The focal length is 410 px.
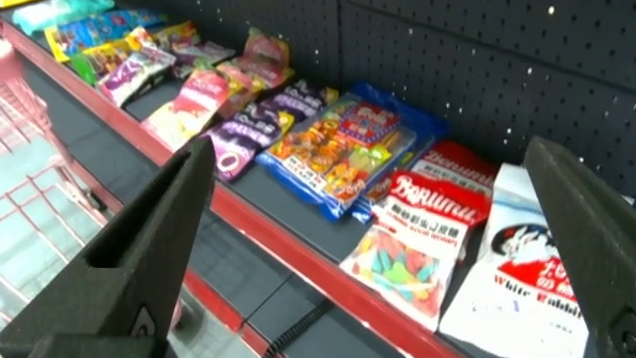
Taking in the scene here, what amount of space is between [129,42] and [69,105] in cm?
71.0

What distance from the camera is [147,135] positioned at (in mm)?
692

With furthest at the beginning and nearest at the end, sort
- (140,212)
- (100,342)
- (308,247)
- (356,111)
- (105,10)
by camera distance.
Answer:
(105,10) > (356,111) > (308,247) > (140,212) > (100,342)

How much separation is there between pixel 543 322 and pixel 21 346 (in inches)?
17.62

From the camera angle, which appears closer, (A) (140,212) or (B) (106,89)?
(A) (140,212)

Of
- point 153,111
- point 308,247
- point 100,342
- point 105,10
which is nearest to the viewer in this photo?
point 100,342

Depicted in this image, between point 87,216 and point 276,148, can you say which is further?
point 87,216

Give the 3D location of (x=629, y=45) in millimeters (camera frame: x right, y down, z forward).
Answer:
(323, -139, 403)

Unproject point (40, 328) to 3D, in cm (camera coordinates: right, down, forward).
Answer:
(-4.5, 2.4, 7.0)

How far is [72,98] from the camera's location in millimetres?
1442

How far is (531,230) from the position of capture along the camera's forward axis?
44.3 centimetres

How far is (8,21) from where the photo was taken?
40.13 inches

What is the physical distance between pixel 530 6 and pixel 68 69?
32.75 inches

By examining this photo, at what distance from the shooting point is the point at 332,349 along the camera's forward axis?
833 mm

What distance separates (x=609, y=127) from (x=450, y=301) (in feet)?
0.92

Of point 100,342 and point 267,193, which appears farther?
point 267,193

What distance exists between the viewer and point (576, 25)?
0.42 metres

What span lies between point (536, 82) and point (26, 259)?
4.170ft

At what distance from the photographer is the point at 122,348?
0.07m

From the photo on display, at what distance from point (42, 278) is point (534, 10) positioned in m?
1.25

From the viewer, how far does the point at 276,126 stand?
25.72 inches

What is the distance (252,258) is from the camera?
98.4 cm

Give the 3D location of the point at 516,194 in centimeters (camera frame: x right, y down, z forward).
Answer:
(23.7, 1.8, 47.5)
